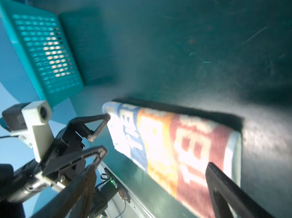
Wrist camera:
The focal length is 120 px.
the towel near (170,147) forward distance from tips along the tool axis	0.057 meters
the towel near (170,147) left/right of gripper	Right
